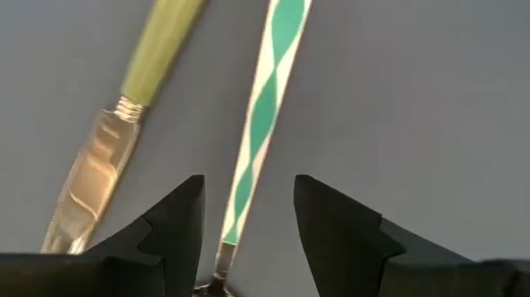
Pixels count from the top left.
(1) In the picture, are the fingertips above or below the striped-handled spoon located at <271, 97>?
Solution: Below
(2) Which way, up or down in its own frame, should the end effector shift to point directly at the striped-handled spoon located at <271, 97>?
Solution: Up
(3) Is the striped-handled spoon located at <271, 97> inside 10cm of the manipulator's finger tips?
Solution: Yes
